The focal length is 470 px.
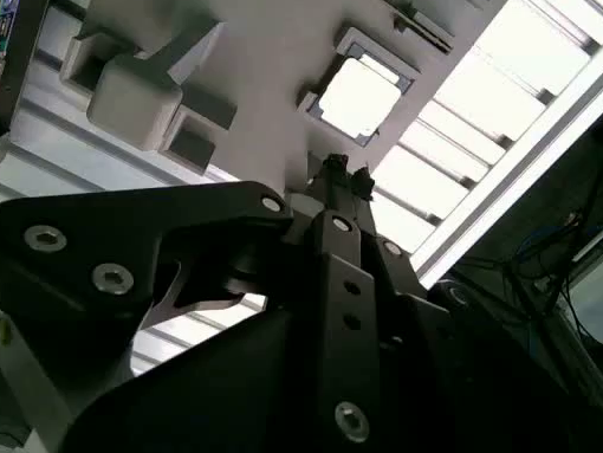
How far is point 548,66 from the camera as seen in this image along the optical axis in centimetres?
31.2

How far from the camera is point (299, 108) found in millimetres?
312

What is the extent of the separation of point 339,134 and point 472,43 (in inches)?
4.01

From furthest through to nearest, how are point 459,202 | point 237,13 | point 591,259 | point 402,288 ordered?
point 591,259, point 459,202, point 237,13, point 402,288

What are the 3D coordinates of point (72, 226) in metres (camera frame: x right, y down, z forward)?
(-0.039, 0.000, 0.080)

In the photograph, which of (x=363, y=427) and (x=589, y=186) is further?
(x=589, y=186)

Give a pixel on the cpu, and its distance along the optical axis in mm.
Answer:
[358, 99], 304 mm

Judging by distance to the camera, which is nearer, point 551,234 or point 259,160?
point 259,160

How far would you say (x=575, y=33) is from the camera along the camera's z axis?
0.989 feet

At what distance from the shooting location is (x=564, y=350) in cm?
108.9

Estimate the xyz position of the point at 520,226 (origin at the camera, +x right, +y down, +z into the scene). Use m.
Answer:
(0.643, 0.000, 1.371)

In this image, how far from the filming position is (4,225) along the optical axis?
0.074m

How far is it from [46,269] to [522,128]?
1.112 ft

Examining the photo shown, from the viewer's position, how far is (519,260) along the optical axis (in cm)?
132.7

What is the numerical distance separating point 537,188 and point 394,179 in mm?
1119

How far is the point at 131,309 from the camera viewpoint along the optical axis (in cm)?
7.2

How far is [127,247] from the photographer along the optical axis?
0.082 meters

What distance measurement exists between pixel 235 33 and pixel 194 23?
0.121 feet
